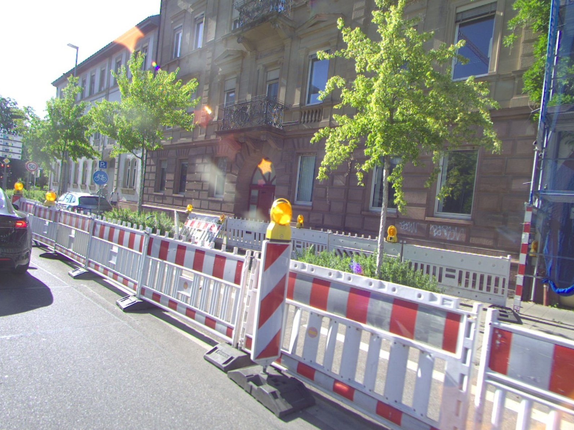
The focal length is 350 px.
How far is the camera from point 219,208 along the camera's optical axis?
16667mm

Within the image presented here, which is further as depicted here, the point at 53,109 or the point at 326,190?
the point at 53,109

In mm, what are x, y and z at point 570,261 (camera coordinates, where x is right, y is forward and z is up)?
(5179, 6329, -813)

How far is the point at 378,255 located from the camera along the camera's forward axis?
287 inches

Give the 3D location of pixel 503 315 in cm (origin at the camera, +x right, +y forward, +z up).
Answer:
(396, 635, -178)

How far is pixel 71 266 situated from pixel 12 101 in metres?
93.5

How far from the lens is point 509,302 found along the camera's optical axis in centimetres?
751

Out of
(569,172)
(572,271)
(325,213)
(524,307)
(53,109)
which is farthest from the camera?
(53,109)

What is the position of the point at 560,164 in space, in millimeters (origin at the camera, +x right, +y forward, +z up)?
(6166, 7864, 1101)

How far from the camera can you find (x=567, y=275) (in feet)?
25.7

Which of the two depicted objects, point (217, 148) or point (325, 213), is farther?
point (217, 148)

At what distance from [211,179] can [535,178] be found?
43.4 ft

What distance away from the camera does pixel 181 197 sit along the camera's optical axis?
19.4 m

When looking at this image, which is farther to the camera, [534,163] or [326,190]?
[326,190]

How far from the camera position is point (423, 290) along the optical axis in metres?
6.34

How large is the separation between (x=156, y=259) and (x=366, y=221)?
24.8ft

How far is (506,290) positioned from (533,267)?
81 centimetres

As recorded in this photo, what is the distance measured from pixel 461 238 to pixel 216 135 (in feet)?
40.0

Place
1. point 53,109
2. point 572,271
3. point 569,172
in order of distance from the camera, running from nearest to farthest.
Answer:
point 572,271, point 569,172, point 53,109

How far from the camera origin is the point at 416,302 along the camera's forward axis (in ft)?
19.8

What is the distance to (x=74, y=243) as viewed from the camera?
7.26 meters

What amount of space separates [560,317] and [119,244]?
834 centimetres

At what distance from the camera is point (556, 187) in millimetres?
7865
